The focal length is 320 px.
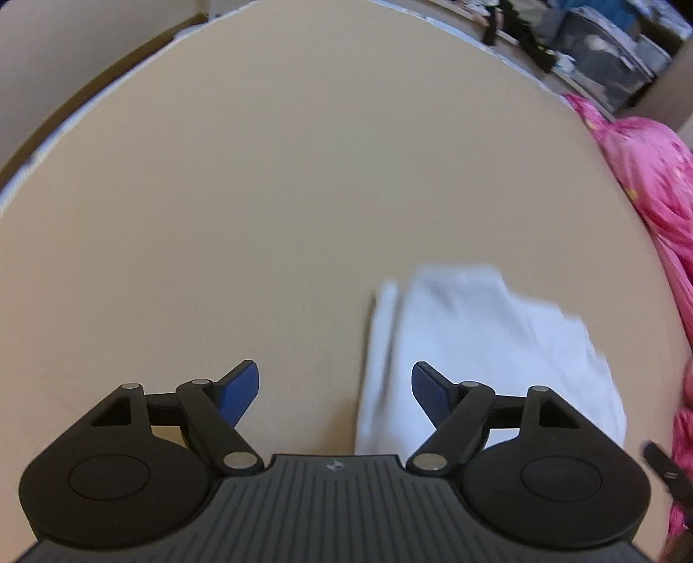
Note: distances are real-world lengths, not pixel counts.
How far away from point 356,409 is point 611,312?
0.50 m

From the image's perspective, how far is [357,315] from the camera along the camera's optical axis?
0.30 m

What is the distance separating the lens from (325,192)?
0.35 metres

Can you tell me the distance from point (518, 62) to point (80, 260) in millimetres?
1972

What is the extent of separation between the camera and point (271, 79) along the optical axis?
1.435ft

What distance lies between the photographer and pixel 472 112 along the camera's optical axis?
553 mm

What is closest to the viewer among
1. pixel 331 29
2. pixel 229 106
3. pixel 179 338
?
pixel 179 338

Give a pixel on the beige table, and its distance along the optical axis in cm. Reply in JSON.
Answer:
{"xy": [260, 195], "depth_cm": 33.0}

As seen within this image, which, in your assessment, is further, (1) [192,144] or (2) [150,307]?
(1) [192,144]

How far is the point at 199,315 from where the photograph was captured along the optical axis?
26.1 cm

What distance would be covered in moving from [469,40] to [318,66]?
0.90m

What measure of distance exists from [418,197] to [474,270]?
0.380 ft

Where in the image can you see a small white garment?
(477, 347)

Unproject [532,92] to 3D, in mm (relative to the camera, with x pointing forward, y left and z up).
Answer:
(796, -678, 703)

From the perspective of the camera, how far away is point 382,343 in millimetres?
266

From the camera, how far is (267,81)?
432 millimetres

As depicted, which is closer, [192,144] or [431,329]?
[431,329]

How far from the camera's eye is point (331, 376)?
26.6cm

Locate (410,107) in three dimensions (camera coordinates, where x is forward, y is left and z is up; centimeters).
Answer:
(49.0, -13.4, 33.5)
